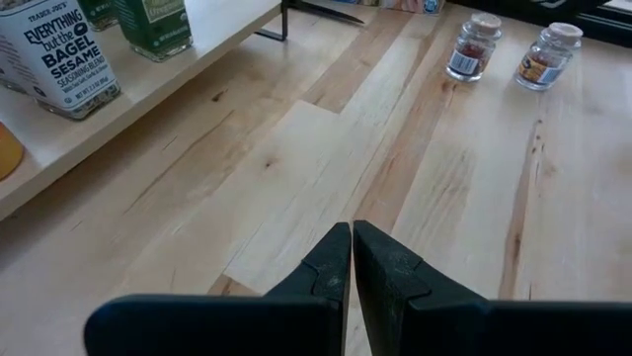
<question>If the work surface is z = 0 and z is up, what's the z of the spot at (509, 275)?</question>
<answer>0.0 centimeters</answer>
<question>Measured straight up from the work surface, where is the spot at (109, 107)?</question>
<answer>4.4 centimeters</answer>
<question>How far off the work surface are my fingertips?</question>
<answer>10.4 centimeters</answer>
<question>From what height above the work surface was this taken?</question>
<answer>20.1 centimeters</answer>
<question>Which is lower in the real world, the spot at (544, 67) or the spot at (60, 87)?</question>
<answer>the spot at (544, 67)</answer>
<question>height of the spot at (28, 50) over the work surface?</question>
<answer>9.6 centimeters</answer>
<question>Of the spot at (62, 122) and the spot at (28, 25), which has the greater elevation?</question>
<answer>the spot at (28, 25)</answer>
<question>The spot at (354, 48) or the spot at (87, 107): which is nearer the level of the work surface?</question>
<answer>the spot at (354, 48)</answer>
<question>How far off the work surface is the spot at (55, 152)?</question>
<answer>4.4 centimeters</answer>
